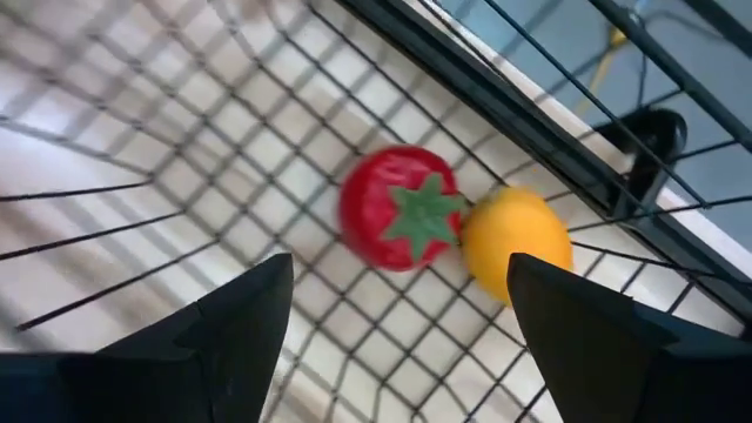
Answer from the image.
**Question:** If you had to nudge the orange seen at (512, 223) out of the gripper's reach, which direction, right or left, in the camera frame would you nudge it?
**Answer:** right

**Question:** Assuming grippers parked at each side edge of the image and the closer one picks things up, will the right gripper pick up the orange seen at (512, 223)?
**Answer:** yes

